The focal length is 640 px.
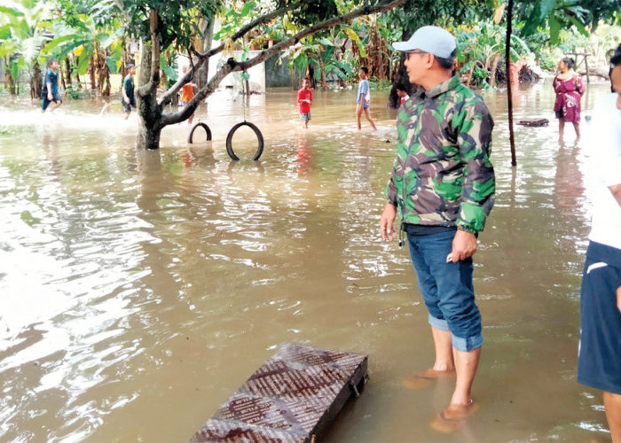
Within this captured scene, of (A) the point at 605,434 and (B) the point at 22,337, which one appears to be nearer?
(A) the point at 605,434

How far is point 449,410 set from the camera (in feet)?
10.8

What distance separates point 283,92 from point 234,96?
2950mm

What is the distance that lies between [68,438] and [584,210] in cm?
614

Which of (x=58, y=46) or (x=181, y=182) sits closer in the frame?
(x=181, y=182)

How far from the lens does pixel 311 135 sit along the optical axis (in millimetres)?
15383

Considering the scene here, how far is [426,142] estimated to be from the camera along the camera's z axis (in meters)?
3.12

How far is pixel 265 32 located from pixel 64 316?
17.9 m

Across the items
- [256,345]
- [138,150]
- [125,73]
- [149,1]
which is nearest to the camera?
[256,345]

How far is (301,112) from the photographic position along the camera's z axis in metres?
16.3

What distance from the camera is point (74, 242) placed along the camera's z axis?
6594mm

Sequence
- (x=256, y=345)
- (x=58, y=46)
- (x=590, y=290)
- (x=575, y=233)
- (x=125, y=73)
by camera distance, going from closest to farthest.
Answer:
(x=590, y=290) → (x=256, y=345) → (x=575, y=233) → (x=58, y=46) → (x=125, y=73)

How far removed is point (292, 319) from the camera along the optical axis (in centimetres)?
464

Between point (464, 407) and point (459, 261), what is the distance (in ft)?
2.63

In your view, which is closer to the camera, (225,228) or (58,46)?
(225,228)

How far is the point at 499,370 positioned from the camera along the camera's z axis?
12.5 feet

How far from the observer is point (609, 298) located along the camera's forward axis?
2477mm

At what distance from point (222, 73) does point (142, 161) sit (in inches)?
97.0

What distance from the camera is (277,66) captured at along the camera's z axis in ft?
116

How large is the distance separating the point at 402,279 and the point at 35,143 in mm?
11276

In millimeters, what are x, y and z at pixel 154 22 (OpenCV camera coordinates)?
(-2609, -3338, 10719)

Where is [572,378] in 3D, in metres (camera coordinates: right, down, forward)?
(1.51, 0.91, 3.68)

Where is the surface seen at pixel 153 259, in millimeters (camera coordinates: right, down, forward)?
(-1484, 355, 6027)
